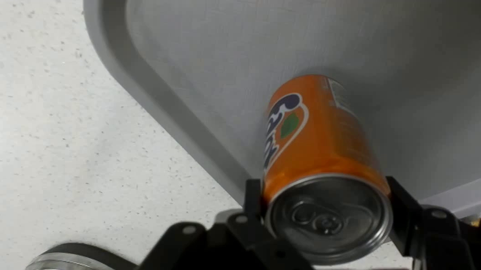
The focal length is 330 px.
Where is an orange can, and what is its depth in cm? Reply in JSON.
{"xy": [325, 184], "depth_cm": 14.1}
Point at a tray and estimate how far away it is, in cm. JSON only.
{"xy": [437, 62], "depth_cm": 21.8}
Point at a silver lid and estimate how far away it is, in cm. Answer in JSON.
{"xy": [329, 213], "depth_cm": 14.8}
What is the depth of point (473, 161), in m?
0.262
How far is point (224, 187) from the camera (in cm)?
28.3
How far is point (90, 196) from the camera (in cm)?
33.3
